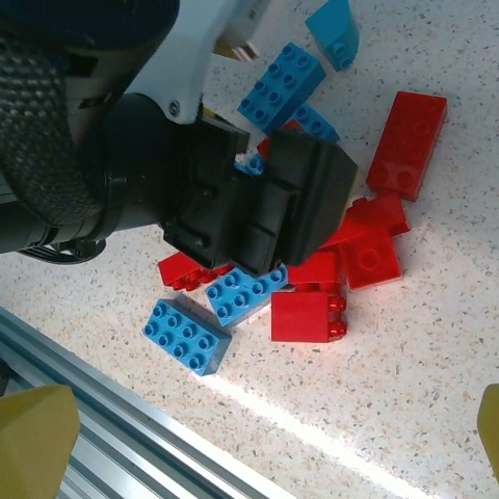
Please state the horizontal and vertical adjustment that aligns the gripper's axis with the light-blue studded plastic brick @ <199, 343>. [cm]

left by 5.4 centimetres and down by 11.6 centimetres

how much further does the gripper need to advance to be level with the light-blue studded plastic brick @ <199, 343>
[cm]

16.6 centimetres

